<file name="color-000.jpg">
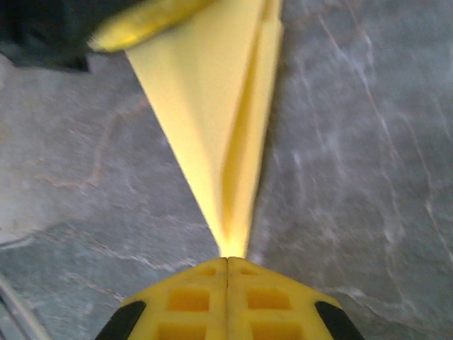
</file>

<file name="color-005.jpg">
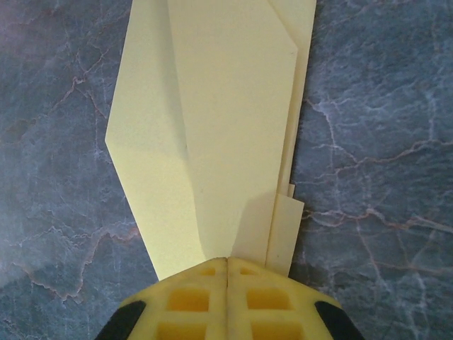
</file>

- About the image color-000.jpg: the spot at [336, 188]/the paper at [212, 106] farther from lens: paper at [212, 106]
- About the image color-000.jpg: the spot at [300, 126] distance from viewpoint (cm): 9.4
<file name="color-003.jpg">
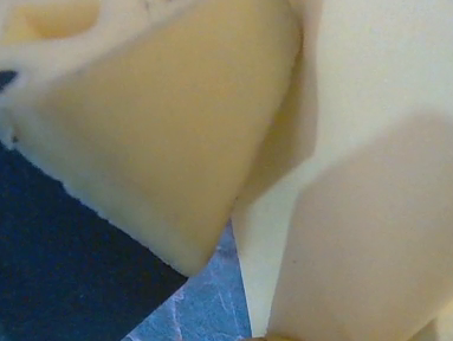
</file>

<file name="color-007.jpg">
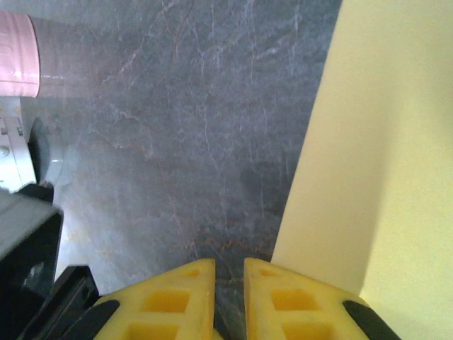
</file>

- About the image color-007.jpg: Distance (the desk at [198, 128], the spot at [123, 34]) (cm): 8.2
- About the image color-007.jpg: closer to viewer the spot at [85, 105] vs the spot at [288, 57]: spot at [288, 57]
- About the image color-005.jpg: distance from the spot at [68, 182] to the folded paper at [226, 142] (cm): 11.6
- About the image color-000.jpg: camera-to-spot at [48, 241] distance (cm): 20.9
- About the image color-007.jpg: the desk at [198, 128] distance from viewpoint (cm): 11.6
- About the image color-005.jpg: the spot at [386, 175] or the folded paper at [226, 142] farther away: folded paper at [226, 142]
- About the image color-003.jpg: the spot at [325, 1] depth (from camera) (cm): 6.2
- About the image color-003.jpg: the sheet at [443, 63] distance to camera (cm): 5.1
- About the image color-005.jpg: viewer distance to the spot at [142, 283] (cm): 12.2
